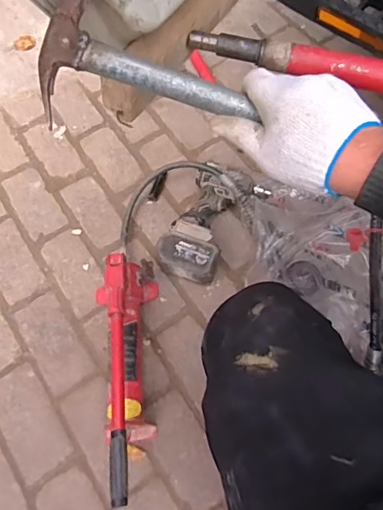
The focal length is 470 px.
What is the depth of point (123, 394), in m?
0.753
